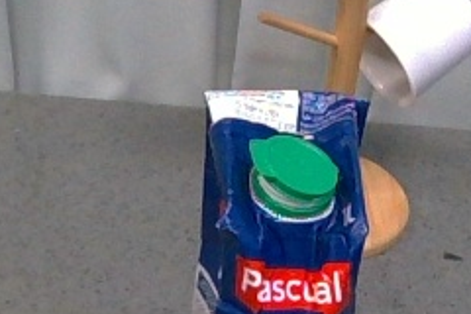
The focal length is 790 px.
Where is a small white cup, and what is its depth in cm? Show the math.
Location: (420, 30)
Opposite edges: (387, 1), (444, 71)
Apparent size = sqrt((444 - 387)**2 + (71 - 1)**2) = 90 px
Physical size ~ 6.0 cm
Depth = focal length * physical size / apparent size = 790 * 6.0 / 90 = 52.7 cm
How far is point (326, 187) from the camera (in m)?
0.28
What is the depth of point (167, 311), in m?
0.50
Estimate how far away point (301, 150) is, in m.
0.29
